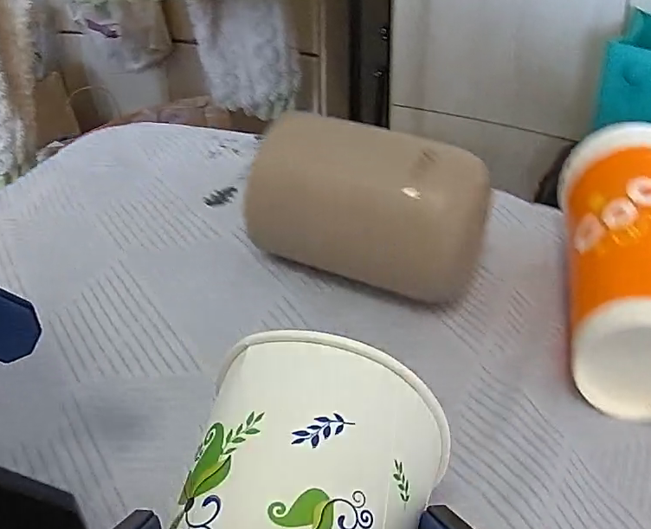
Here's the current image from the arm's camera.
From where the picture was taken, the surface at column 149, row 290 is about 31.9 centimeters away.
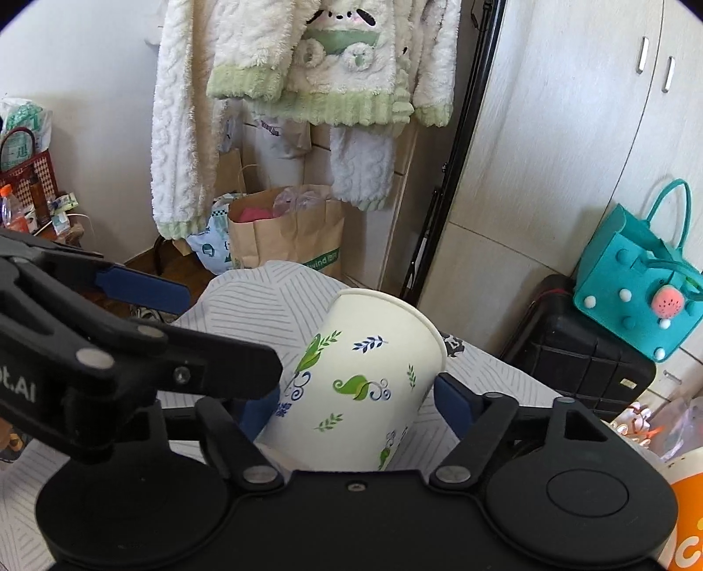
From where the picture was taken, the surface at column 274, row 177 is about 110.4 centimeters away.
